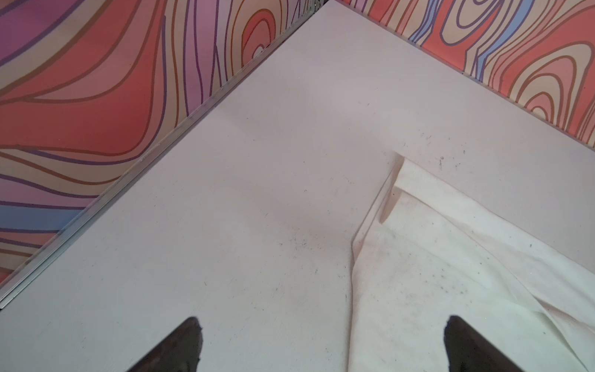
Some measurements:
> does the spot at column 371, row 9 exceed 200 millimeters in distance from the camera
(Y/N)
Y
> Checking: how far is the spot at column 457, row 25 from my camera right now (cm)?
~42.8 centimeters
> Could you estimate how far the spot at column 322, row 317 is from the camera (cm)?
~25.5 centimeters
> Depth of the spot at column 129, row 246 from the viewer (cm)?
~27.3 centimeters
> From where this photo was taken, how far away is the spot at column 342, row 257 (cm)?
~28.2 centimeters
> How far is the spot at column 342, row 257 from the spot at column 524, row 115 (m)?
~0.426 meters
